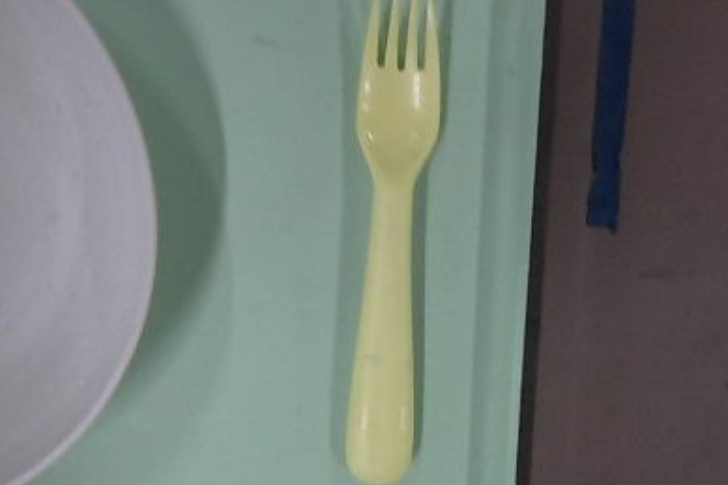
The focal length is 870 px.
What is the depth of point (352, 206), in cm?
27.5
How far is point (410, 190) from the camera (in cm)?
27.0
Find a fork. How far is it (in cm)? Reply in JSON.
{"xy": [399, 96], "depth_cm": 26.4}
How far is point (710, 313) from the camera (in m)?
0.28
